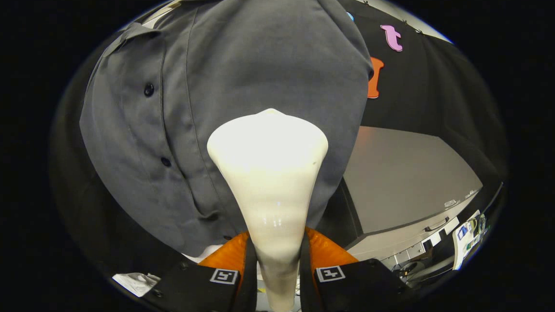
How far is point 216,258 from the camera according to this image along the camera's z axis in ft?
0.254

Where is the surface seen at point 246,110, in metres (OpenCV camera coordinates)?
(-0.027, -0.046, 0.132)

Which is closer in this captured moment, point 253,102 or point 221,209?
point 253,102

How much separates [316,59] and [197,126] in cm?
13.1

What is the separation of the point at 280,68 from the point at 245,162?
0.094 metres

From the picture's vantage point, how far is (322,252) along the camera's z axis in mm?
85

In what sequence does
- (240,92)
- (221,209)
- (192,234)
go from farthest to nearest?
(192,234)
(221,209)
(240,92)

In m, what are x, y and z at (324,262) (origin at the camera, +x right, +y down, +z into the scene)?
(0.029, 0.075, 0.073)

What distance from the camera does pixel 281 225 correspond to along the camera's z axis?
10.4 centimetres

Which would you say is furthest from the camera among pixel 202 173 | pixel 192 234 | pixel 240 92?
pixel 192 234

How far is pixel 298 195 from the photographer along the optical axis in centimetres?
11.2

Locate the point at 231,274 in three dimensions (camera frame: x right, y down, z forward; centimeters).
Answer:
(-2.4, 7.0, 5.7)

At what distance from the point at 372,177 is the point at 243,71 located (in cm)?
23.9

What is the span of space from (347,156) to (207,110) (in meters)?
0.149

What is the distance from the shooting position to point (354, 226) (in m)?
0.165

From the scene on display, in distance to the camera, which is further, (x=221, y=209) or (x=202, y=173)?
(x=221, y=209)

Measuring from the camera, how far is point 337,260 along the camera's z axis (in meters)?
0.074

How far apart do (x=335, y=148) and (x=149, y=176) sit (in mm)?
230

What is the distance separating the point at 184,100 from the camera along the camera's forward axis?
12.1cm

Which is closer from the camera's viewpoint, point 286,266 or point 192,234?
point 286,266

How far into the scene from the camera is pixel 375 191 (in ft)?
0.627

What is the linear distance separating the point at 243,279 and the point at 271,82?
0.161 metres

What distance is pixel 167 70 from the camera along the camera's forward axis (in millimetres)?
102
